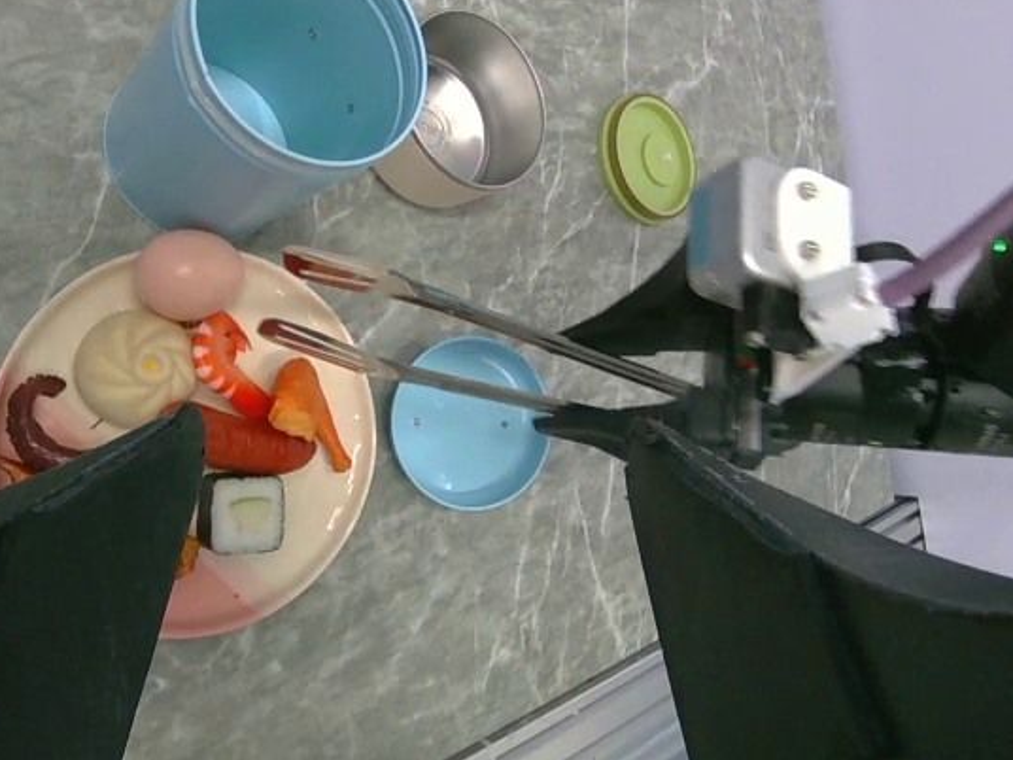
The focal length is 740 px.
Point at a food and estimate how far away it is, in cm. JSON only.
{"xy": [135, 356], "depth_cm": 35.4}
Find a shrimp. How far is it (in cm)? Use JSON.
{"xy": [220, 337], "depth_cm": 39.2}
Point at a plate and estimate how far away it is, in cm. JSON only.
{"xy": [231, 592], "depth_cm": 40.6}
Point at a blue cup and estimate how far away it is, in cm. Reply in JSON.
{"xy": [282, 78], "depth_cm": 41.7}
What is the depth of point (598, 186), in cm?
61.9
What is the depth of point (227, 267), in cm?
38.4
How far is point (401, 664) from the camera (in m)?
0.474
